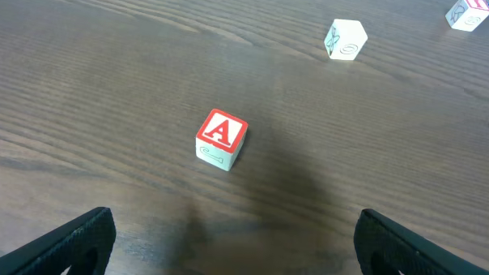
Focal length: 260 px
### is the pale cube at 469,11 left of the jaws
no

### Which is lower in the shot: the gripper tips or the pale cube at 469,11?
the gripper tips

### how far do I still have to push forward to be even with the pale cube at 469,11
about 11.6 inches

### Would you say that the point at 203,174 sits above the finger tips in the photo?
yes

